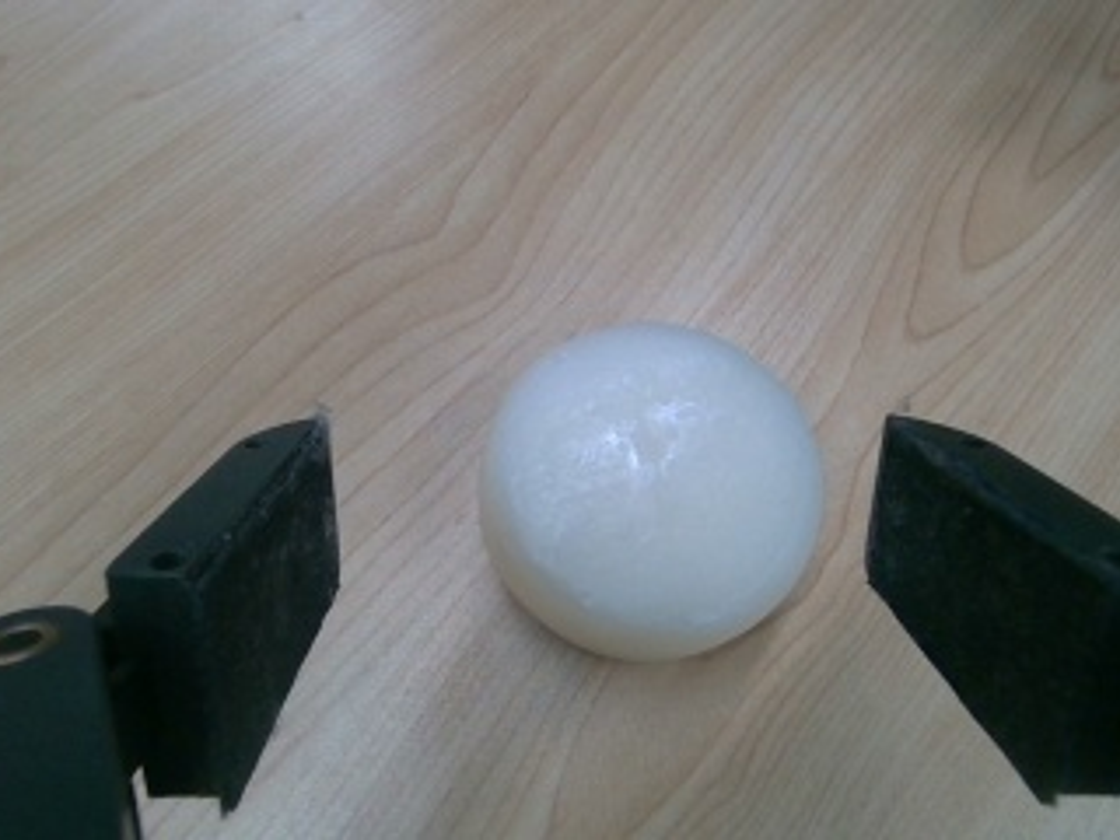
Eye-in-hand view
Query: Does the white ball at pixel [652, 491] fit in 0.15 m of space side to side?
Result: yep
Query: what depth is the white ball at pixel [652, 491] at
Answer in metres. Digits only.
Result: 0.135
